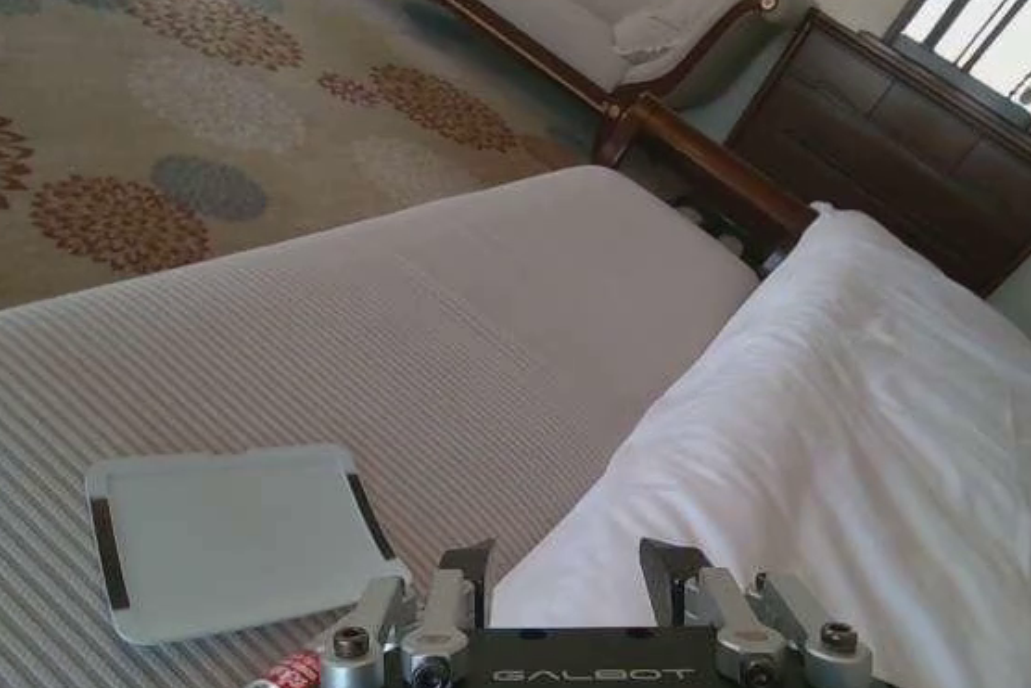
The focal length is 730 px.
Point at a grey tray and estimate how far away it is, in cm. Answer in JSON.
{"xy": [232, 540], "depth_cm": 49.7}
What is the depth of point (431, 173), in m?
2.159
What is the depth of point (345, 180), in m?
1.887
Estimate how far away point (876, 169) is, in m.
2.669
